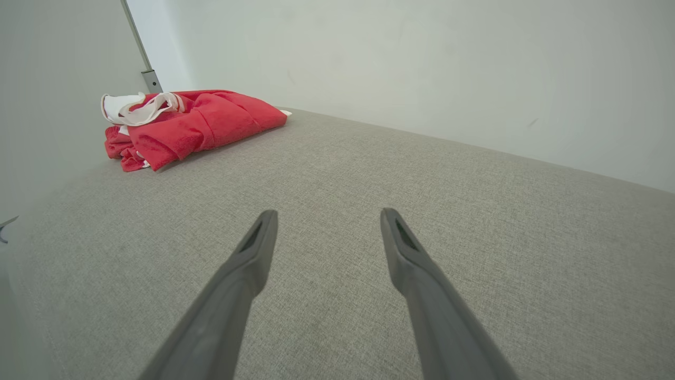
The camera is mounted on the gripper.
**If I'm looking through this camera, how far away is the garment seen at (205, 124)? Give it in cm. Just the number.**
34.8

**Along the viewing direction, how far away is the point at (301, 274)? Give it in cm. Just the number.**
19.9

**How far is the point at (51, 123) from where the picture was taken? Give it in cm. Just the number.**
78.6

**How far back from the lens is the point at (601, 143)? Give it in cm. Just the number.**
41.1

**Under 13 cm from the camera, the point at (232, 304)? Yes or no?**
Yes

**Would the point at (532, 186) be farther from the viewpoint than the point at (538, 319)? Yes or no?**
Yes

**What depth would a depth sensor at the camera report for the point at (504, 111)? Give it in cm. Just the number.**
47.2

